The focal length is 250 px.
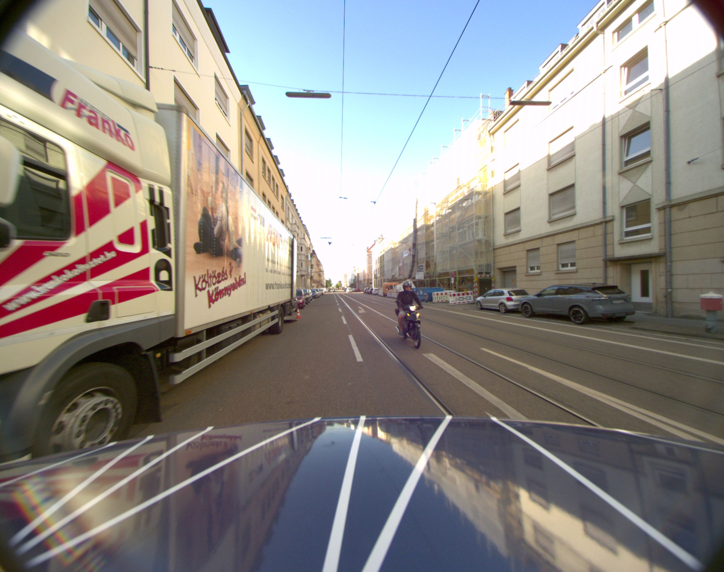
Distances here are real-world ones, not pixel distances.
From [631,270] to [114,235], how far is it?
58.7ft

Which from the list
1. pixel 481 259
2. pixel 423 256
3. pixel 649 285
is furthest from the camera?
pixel 423 256

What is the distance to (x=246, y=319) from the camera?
5.69 meters

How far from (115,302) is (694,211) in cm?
1675

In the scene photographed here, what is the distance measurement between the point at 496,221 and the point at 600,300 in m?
13.2

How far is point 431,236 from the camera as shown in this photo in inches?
1267

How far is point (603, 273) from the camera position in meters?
12.8

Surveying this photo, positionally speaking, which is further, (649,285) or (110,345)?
(649,285)

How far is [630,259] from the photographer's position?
11.4 metres

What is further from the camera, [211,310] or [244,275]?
[244,275]

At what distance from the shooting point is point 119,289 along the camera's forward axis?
246cm

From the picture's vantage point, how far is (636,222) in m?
12.9

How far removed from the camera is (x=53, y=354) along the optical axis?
5.97ft

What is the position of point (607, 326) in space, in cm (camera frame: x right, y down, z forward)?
(979, 150, 1019)

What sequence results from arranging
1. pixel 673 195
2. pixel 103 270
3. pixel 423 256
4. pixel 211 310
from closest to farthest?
1. pixel 103 270
2. pixel 211 310
3. pixel 673 195
4. pixel 423 256

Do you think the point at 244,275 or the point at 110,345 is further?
the point at 244,275

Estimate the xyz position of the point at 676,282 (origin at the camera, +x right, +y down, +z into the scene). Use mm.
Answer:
(12446, -258, 10091)

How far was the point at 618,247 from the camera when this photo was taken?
12.2 m

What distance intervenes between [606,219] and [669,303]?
4568 mm

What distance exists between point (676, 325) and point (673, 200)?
4.98 metres

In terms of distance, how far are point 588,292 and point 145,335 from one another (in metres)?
13.2

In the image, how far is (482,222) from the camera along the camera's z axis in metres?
22.2

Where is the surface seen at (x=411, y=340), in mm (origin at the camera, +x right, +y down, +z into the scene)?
(1275, 1346, 6689)
